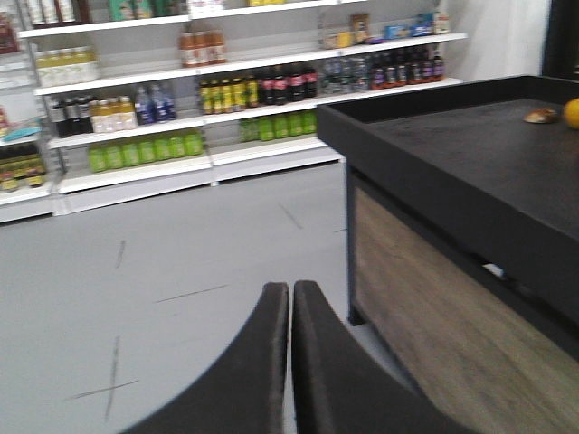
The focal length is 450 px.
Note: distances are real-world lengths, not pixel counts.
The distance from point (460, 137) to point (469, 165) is 0.19 metres.
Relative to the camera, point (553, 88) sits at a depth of 1.33 metres.
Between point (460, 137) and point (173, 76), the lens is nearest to point (460, 137).
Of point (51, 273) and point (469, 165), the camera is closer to point (469, 165).
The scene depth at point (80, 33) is 2.66 metres.
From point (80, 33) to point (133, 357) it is 2.05 metres.
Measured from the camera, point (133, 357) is 1.47 metres away.
